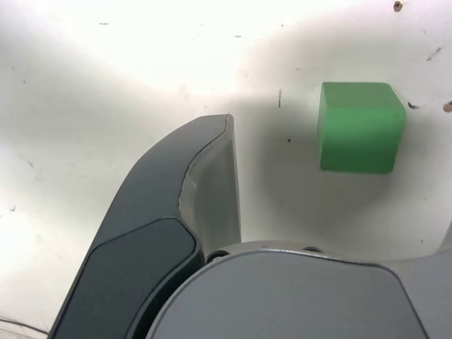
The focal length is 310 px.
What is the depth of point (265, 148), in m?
0.23
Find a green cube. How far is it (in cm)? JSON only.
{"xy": [360, 126], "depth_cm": 16.1}
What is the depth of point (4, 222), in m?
0.34
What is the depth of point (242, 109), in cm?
21.6
